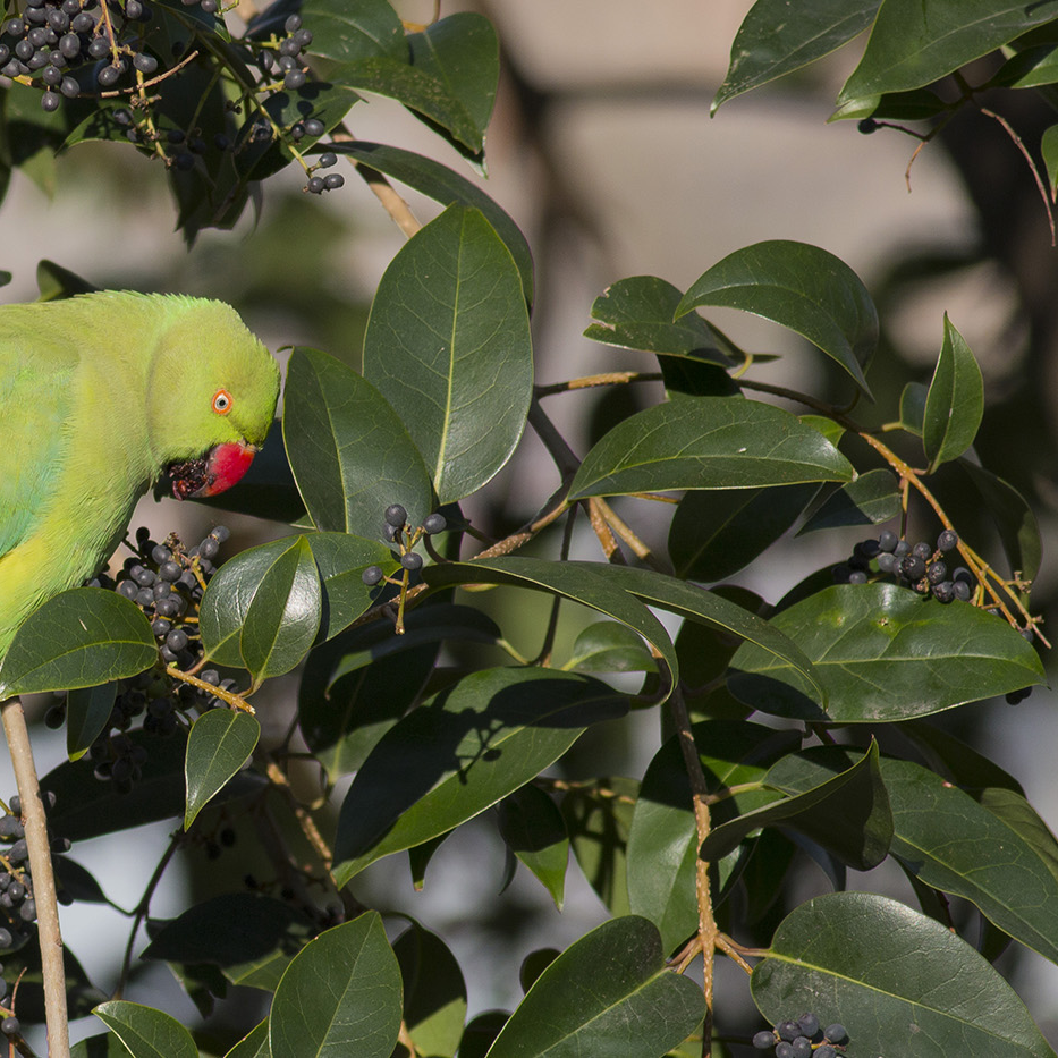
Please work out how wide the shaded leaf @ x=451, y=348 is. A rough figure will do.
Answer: 2 in wide.
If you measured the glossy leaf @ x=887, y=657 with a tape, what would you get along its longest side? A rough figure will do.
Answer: Looks like 4 in.
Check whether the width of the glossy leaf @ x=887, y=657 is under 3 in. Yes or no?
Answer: yes
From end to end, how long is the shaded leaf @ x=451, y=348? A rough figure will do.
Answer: That's around 4 in.
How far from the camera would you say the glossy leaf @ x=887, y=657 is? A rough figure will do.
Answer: Somewhere near 22 in.
